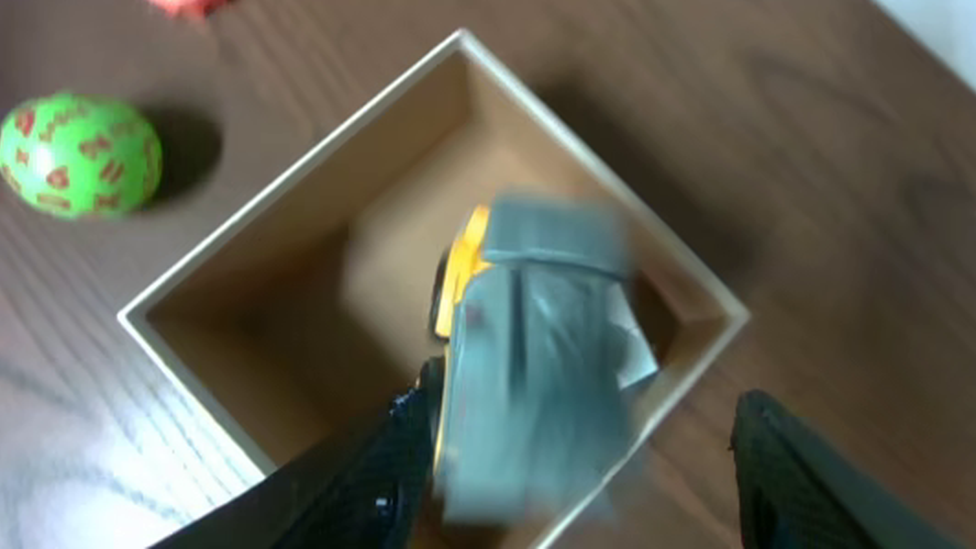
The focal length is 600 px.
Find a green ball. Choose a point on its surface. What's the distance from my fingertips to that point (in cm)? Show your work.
Where the fingertips would meet: pixel (576, 435), depth ≈ 9.5 cm
Green ball: pixel (79, 142), depth ≈ 28.4 cm
Forward = object depth - fingertip depth = 28.4 - 9.5 = 18.9 cm
Right of the fingertips ≈ -24.0 cm
Down from the fingertips ≈ -7.0 cm
Distance = √(forward² + right² + down²) = √(18.9² + (-24.0)² + (-7.0)²) = 31.3 cm
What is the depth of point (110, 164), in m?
0.292
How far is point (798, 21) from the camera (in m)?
0.411
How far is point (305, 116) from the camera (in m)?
0.361
